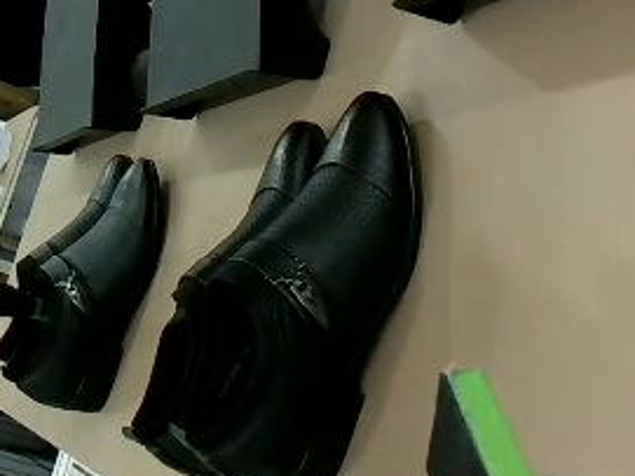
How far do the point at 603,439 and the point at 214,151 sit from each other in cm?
52.6

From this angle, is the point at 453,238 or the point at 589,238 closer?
the point at 589,238

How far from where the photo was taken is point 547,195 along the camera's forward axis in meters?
0.465

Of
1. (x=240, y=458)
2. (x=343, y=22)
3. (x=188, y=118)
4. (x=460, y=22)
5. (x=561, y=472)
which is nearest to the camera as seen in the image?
(x=561, y=472)

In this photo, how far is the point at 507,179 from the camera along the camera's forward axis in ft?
1.619

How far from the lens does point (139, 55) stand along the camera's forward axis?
3.320ft

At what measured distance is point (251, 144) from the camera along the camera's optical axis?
0.759 metres

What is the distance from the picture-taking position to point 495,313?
0.469m

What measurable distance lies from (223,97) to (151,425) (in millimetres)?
360

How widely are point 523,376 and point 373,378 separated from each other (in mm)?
118

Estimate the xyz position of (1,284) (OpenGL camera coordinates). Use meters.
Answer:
(-0.313, -0.050, -0.803)

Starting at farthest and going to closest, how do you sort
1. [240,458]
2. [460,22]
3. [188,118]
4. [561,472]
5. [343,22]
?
[188,118] → [343,22] → [460,22] → [240,458] → [561,472]

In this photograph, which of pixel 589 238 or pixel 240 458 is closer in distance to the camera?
pixel 589 238

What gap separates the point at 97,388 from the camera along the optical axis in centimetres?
81.2

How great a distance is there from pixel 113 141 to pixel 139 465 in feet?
1.571

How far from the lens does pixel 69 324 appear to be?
0.788 metres

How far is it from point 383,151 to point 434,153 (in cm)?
3.4

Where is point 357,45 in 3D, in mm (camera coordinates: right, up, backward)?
(34, 153, -671)

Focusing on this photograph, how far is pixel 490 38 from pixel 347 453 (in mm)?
281

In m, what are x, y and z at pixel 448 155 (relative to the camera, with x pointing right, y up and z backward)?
(0.086, 0.052, -0.543)

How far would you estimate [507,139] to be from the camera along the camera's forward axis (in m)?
0.504

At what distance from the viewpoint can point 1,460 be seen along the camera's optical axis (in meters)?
2.176
